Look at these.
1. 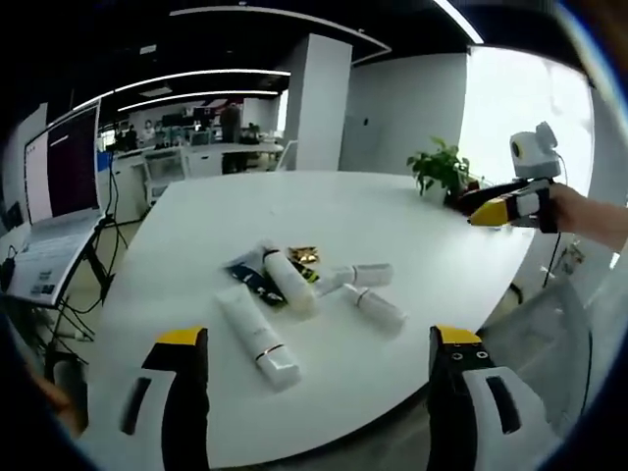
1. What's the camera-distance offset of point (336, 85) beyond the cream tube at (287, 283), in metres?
2.167 m
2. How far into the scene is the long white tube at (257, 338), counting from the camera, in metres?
0.239 m
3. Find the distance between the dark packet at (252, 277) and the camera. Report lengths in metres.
0.370 m
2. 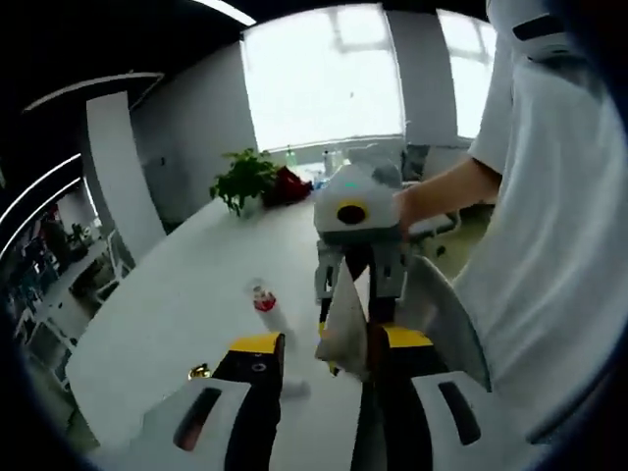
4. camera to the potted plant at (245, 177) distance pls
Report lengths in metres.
0.944 m
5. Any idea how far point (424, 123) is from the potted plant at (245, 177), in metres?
2.028 m
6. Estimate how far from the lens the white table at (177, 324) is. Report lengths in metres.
0.482 m
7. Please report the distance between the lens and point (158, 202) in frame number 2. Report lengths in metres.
2.884 m
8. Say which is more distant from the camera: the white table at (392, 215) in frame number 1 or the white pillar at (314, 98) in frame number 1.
The white pillar
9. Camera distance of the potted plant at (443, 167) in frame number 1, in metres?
0.879 m
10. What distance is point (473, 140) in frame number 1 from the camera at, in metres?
1.781 m
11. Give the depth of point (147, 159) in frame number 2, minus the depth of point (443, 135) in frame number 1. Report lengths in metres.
0.358 m
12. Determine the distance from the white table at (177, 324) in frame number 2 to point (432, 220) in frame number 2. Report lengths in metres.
1.606 m
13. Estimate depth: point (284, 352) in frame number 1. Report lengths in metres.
0.225 m
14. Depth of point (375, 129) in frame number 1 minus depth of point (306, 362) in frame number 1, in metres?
2.826 m
